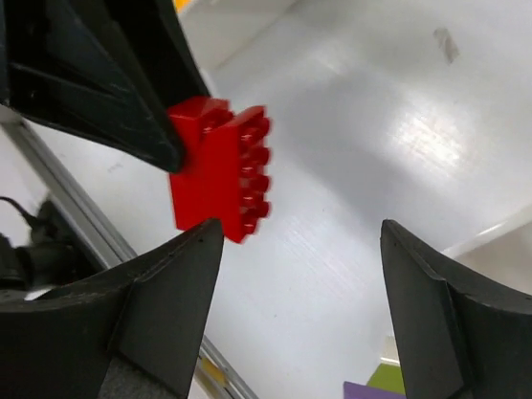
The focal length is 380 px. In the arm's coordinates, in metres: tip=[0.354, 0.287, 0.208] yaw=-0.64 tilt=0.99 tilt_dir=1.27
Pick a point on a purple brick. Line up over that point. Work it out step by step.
Purple brick: pixel (360, 397)
Going straight down, the gripper lands at: (409, 209)
Gap right in the image ≈ -0.019 m
Gap up in the image ≈ -0.129 m
Image right, in the arm's axes = (cos(yaw), sin(yaw)) = (cos(-0.64), sin(-0.64)) = (0.802, -0.597)
Image up, in the arm's axes = (-sin(yaw), cos(yaw)) = (0.597, 0.802)
Move = gap right * image right + gap up * image up = -0.019 * (0.802, -0.597) + (-0.129) * (0.597, 0.802) = (-0.092, -0.092) m
New position = tip + move = (0.354, 0.287) + (-0.092, -0.092) = (0.262, 0.195) m
Length of the move = sqrt((-0.092)^2 + (-0.092)^2) = 0.130 m
Lined up before moving (within 0.02 m)? 0.130 >= 0.02, so no
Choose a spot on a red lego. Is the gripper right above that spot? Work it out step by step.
Red lego: pixel (222, 184)
Going straight down, the gripper lands at: (409, 209)
Gap right in the image ≈ -0.044 m
Gap up in the image ≈ 0.017 m
Image right, in the arm's axes = (cos(yaw), sin(yaw)) = (cos(-0.64), sin(-0.64)) = (0.802, -0.597)
Image up, in the arm's axes = (-sin(yaw), cos(yaw)) = (0.597, 0.802)
Move = gap right * image right + gap up * image up = -0.044 * (0.802, -0.597) + 0.017 * (0.597, 0.802) = (-0.025, 0.040) m
New position = tip + move = (0.354, 0.287) + (-0.025, 0.040) = (0.329, 0.327) m
Length of the move = sqrt((-0.025)^2 + 0.040^2) = 0.047 m
Lined up (within 0.02 m)? 0.047 >= 0.02, so no
